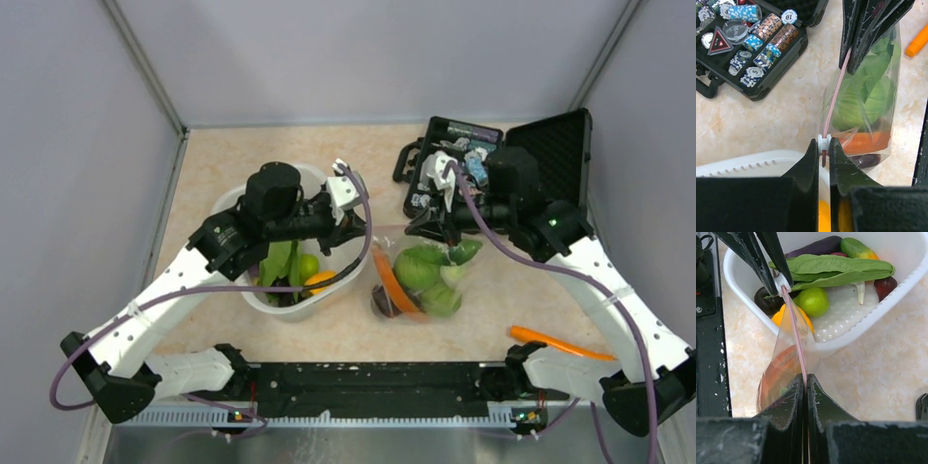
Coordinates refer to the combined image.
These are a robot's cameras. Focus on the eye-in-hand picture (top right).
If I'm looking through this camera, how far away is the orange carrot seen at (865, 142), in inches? 9.4 inches
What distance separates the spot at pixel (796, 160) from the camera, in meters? 0.305 meters
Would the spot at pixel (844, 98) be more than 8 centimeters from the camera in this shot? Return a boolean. true
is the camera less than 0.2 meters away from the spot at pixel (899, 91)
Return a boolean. false
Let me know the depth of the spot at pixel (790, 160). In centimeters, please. 30.7 centimeters
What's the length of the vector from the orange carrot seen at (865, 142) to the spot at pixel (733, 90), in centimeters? 39.4 centimeters
